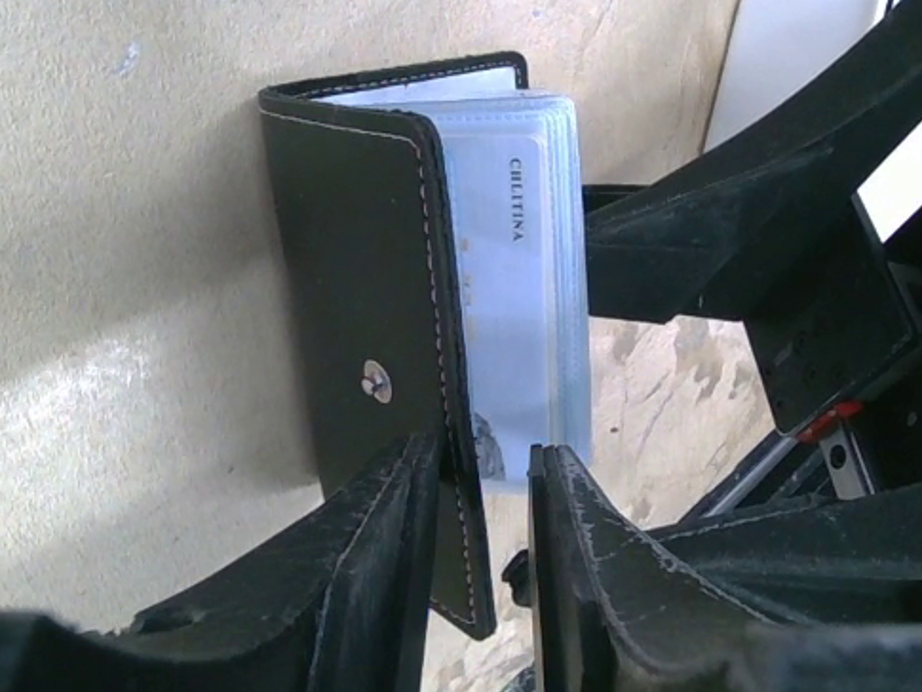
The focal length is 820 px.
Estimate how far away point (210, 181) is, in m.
0.180
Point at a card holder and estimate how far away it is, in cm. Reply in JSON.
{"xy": [354, 154], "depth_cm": 15.2}
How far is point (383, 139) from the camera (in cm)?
14.3
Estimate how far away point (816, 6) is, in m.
0.279
